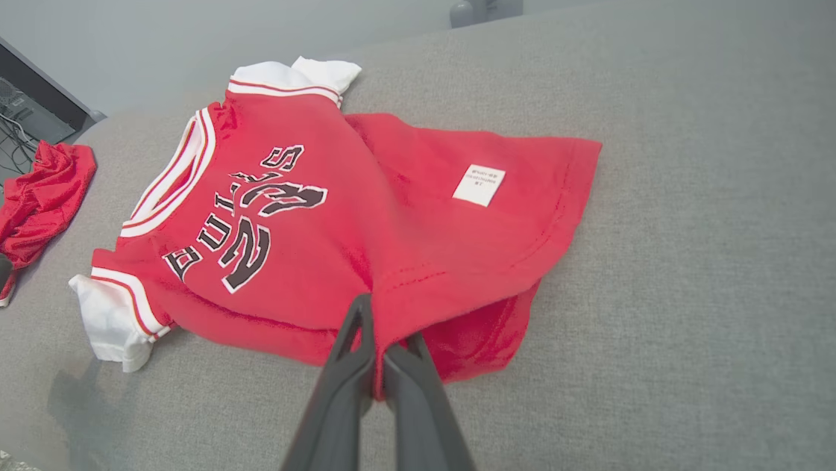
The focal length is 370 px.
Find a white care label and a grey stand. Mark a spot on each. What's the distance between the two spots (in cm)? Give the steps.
White care label: at (482, 178), depth ≈ 25.4 cm
Grey stand: at (491, 1), depth ≈ 57.7 cm
Gap across the image ≈ 38.5 cm
Depth gap = 57.7 - 25.4 = 32.3 cm
Total distance = √(gap across the image² + depth gap²) = √(38.5² + 32.3²) = 50.3 cm
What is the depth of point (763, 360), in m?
0.17
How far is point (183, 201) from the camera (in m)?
0.36
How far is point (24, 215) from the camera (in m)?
0.45
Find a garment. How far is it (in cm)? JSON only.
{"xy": [300, 213], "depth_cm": 26.1}
